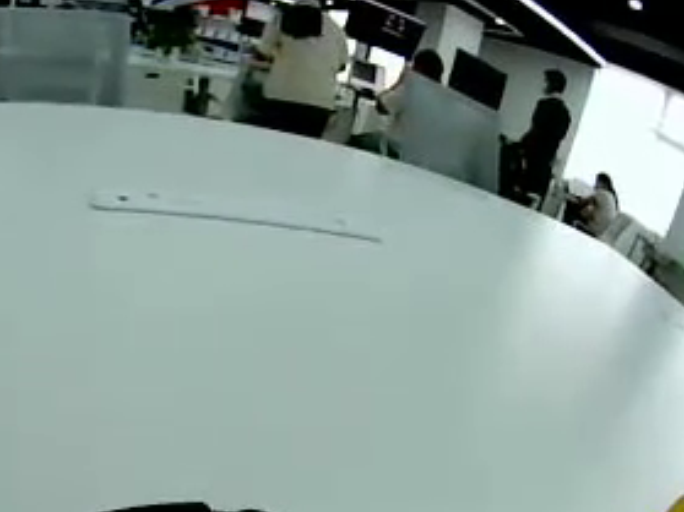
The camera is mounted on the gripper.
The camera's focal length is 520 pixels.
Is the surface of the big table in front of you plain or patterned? Plain white
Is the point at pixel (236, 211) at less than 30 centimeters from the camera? no
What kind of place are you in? An office
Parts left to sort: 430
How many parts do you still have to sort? 430 parts
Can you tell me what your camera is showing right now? I see a large, mostly empty white table with a long, thin slot or strip on it, and several people at desks with monitors in the background.
